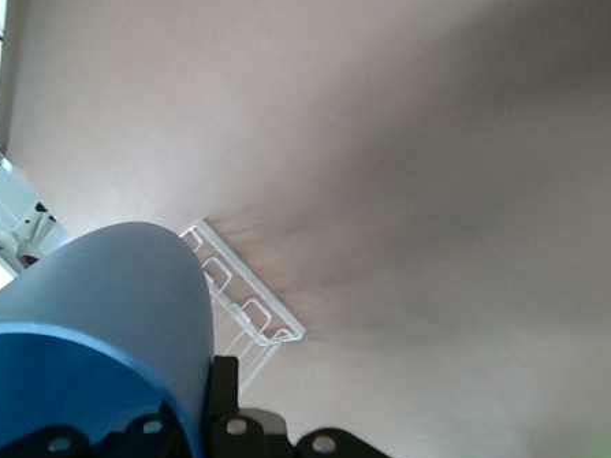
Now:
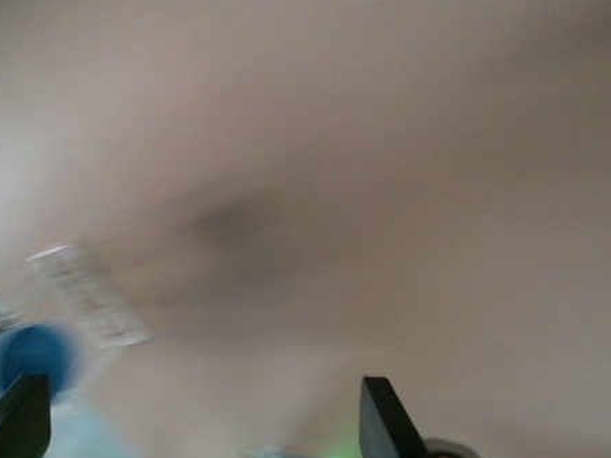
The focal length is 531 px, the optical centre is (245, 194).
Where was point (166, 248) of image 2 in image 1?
[317, 207]
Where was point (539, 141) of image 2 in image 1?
out of view
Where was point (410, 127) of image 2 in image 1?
out of view
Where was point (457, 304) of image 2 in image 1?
out of view
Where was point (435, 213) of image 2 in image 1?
out of view
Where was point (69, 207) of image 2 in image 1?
[190, 174]
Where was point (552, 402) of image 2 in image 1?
out of view
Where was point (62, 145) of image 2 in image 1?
[172, 89]
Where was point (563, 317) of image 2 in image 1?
out of view
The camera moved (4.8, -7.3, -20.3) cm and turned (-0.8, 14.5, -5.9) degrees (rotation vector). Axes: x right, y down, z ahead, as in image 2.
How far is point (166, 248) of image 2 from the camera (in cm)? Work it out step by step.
Same point in image 1: (317, 207)
Lens distortion: small
With the camera's turn undone = (317, 207) rotated by (0.8, -14.5, 5.9) degrees = (181, 200)
Parallax in y = 200 - 248 = -48 px
Pixels from centre = 200 - 194 = 6 px
Depth = (focal length * move down - pixels from centre * move ahead) / parallax = (531 * (-7.3) - 6 * (-20.3)) / (-48) = (-3876.3 - (-121.8)) / (-48) = -3754.5 / (-48) = 78.2 cm
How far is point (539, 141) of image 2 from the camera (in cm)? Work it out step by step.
Same point in image 1: out of view, so can't triangulate
Depth by eye ~ 41.2 cm
